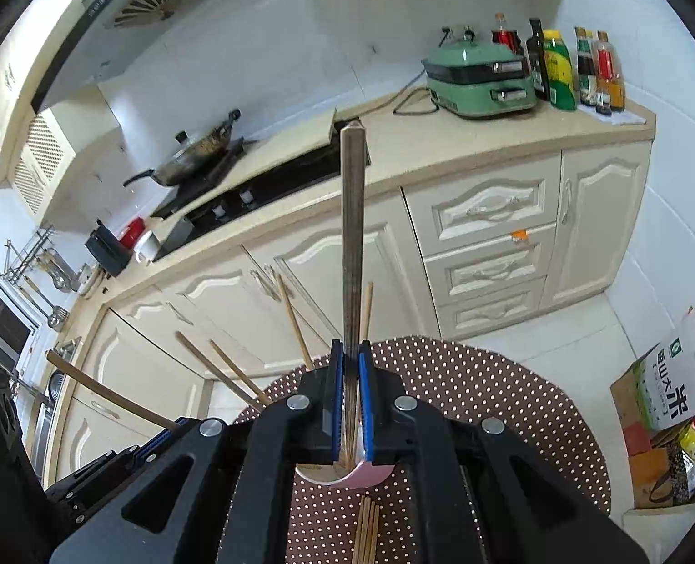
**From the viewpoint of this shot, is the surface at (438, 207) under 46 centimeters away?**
no

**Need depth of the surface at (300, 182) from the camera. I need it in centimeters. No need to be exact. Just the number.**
66

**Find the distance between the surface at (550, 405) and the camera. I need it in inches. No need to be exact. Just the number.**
9

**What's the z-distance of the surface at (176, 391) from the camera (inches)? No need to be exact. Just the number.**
44

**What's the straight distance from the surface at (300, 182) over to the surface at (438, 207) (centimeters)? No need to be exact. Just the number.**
34

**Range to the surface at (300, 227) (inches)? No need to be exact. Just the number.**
25

